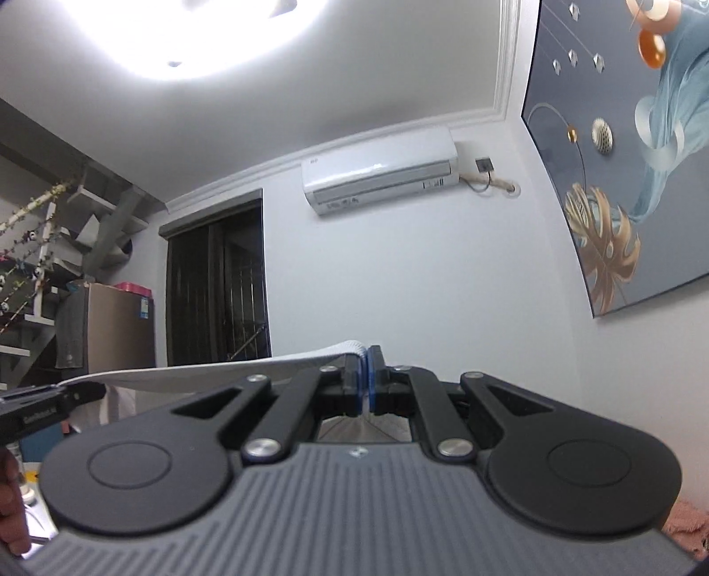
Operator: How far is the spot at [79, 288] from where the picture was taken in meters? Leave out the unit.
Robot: 1.52
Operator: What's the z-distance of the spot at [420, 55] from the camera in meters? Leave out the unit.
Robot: 1.32
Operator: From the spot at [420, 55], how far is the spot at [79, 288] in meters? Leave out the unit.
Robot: 2.37
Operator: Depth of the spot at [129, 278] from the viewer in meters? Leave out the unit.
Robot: 2.24
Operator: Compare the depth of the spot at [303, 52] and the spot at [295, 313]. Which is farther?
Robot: spot at [295, 313]
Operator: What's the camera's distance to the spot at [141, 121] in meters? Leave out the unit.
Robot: 1.37
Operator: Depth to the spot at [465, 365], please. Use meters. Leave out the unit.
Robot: 1.46
